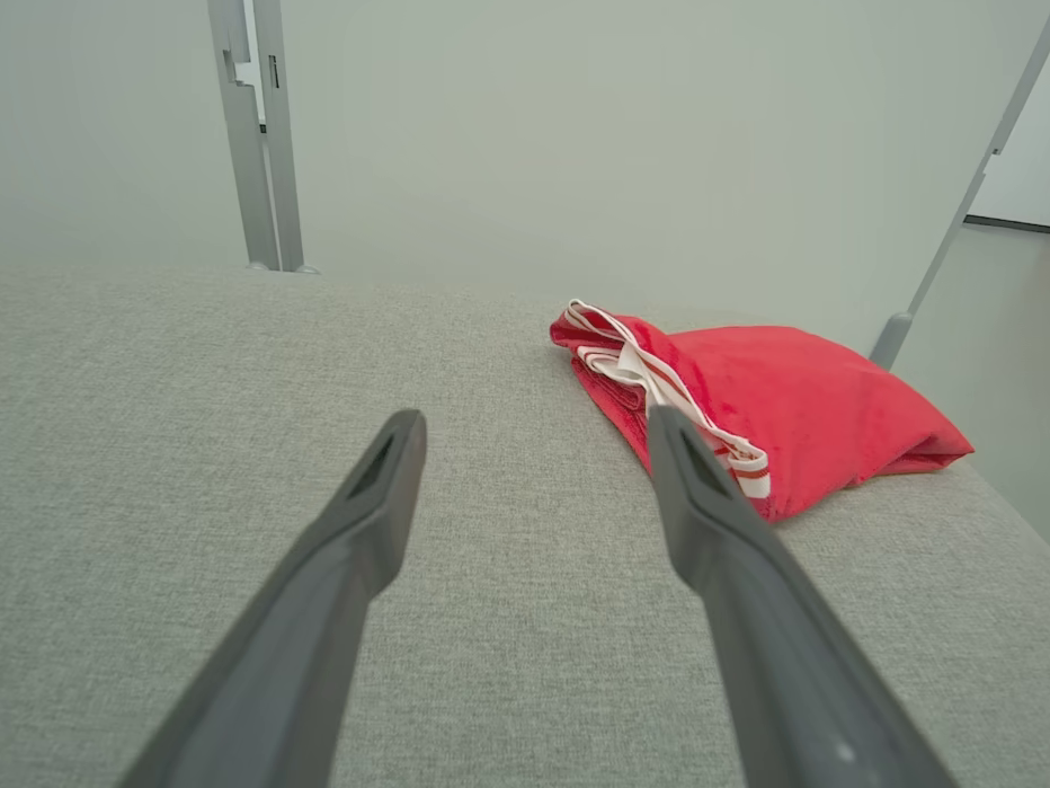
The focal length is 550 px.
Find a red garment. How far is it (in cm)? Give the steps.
Position in the image: (813, 423)
Opposite edges: (551, 326), (899, 473)
Apparent size = √((899 − 551)² + (473 − 326)²) = 378 px
Real size ≈ 22.1 cm
Depth = focal length × real size ÷ apparent size = 550 × 22.1 ÷ 378 = 32.2 cm
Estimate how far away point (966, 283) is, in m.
2.238
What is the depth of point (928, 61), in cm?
69.7
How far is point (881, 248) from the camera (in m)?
0.837
